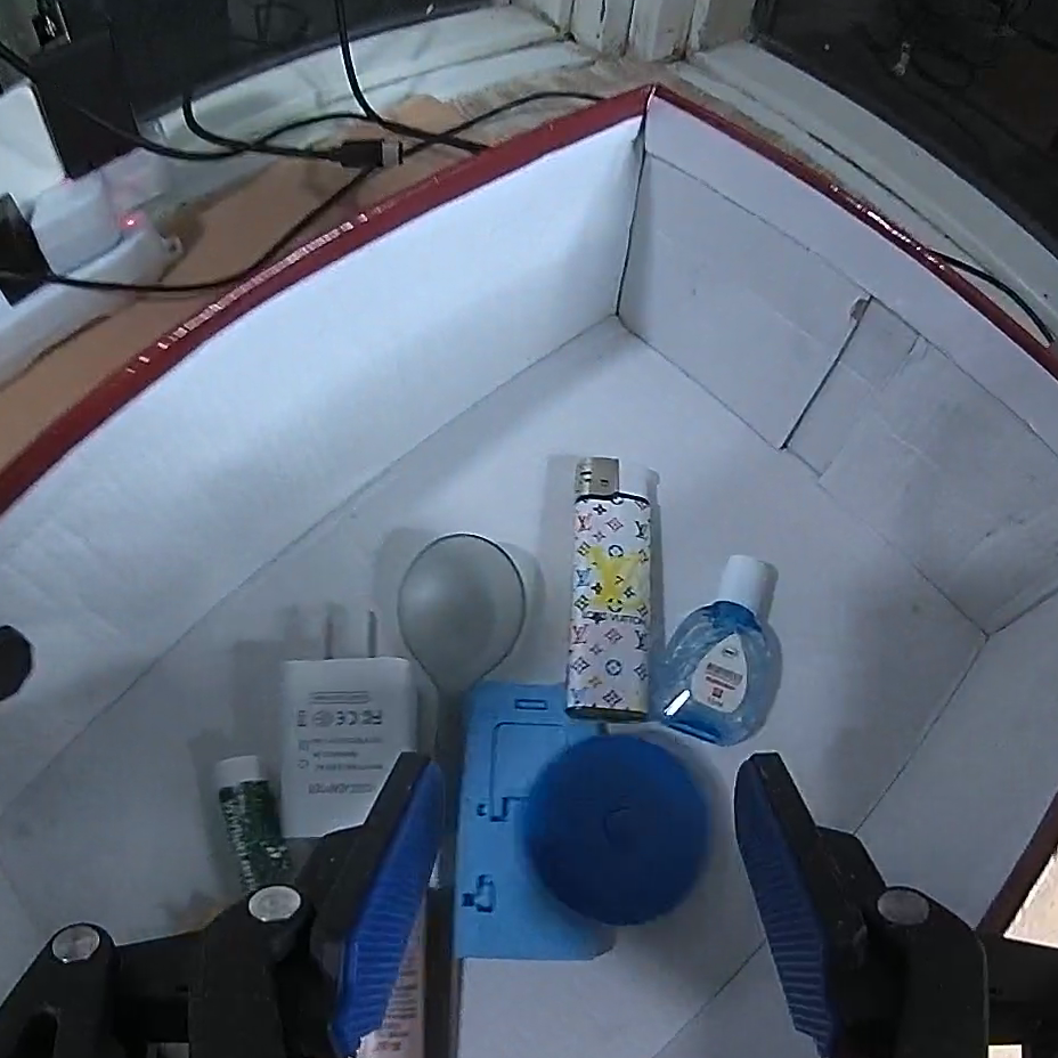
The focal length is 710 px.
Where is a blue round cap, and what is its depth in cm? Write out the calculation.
Pixel: (612, 822)
Edge pixels: (533, 787), (701, 870)
Size in the image = √((701 - 533)² + (870 - 787)²) = 187 px
Actual size ≈ 4.9 cm
Depth = focal length × actual size / size in the image = 710 × 4.9 / 187 = 18.6 cm
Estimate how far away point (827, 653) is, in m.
0.214
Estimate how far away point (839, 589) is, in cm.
22.3
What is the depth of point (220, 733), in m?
0.186
